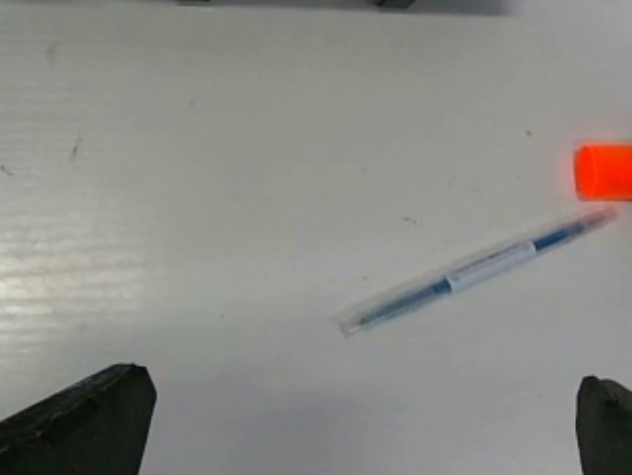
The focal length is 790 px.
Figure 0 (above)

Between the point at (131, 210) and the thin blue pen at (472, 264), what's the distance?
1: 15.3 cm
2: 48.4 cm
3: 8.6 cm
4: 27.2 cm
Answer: 1
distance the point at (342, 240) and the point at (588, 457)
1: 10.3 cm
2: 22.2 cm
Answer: 2
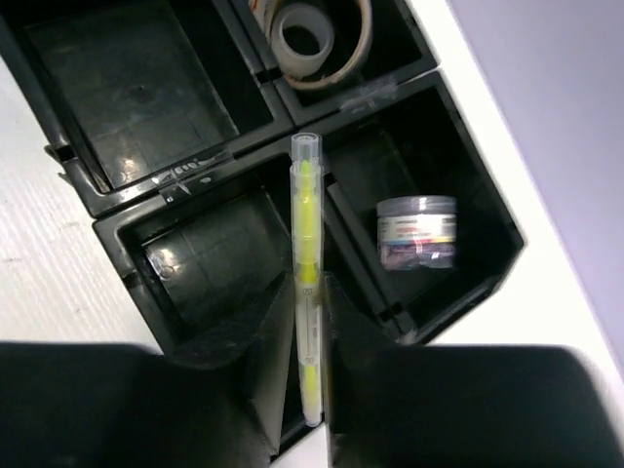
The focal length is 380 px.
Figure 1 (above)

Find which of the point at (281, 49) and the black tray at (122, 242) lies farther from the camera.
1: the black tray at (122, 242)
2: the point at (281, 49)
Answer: 2
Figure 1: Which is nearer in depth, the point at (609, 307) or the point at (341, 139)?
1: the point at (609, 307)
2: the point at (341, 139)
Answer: 2
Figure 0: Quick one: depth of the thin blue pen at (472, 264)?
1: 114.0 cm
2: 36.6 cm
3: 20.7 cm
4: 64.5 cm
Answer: 2
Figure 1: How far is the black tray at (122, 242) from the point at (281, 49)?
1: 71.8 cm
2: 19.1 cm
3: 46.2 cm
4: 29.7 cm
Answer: 2
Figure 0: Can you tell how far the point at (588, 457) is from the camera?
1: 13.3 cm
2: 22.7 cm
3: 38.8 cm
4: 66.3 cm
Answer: 1
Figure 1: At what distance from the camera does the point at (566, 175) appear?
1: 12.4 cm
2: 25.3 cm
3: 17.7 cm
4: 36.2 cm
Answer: 4
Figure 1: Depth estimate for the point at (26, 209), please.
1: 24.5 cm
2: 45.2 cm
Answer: 1
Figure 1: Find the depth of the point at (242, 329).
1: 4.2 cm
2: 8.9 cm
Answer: 2
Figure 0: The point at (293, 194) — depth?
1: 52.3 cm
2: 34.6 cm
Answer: 2
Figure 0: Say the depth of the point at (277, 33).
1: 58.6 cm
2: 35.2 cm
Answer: 2
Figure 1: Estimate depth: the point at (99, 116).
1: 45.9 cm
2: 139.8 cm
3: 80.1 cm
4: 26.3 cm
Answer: 4
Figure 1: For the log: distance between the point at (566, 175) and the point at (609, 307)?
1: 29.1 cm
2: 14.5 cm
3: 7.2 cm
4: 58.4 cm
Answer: 2
